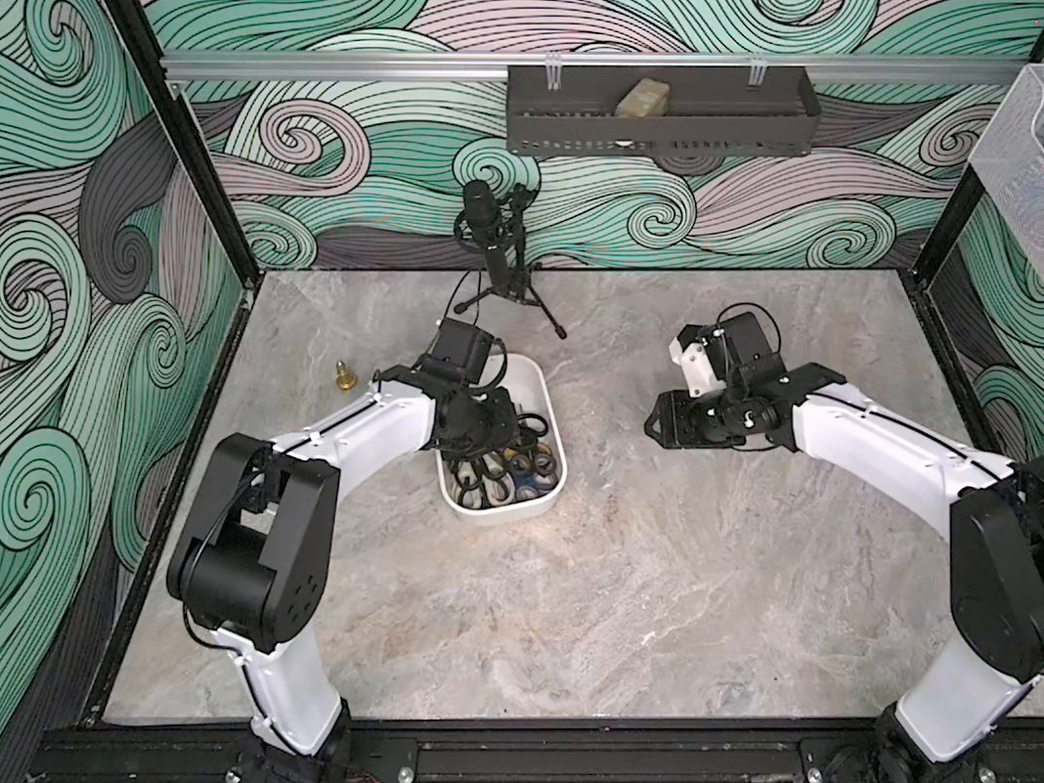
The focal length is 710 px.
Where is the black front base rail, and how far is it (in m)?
(611, 765), 0.772 m
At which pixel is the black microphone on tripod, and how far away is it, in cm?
(493, 218), 98.2 cm
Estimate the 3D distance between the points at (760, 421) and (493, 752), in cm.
47.5
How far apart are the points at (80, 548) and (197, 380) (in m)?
0.330
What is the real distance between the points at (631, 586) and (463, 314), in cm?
51.6
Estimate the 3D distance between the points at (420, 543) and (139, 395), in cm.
43.3
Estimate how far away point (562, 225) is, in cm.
120.5
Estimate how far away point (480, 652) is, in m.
0.836
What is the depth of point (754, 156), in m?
1.117
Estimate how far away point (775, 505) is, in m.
0.954
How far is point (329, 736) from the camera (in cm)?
64.7
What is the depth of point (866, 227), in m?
1.217
